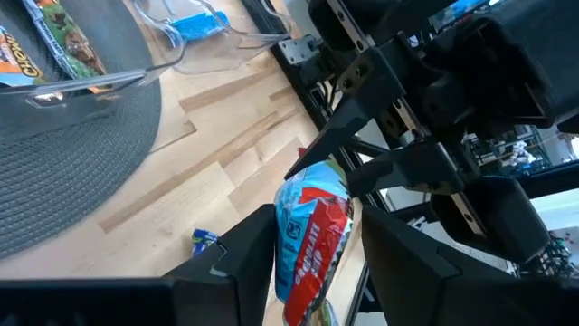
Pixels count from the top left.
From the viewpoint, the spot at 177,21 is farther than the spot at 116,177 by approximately 129 mm.
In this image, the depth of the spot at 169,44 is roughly 387 mm.
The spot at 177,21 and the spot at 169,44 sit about 46 mm from each other.
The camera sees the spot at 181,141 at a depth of 349 mm.
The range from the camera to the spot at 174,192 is 319 mm.
